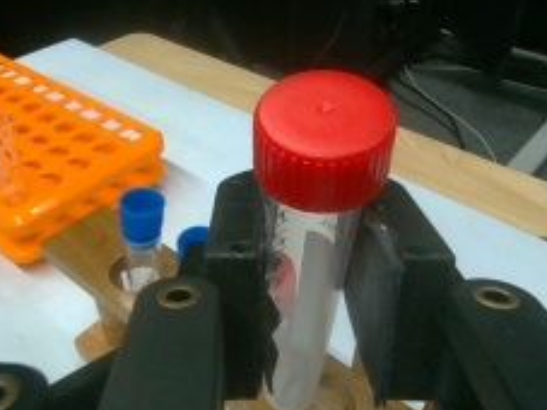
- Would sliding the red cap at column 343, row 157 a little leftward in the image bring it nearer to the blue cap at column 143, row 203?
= yes
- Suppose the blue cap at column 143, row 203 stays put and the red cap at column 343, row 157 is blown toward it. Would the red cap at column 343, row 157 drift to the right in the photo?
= no
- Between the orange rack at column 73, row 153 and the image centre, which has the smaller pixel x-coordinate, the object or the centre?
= the object
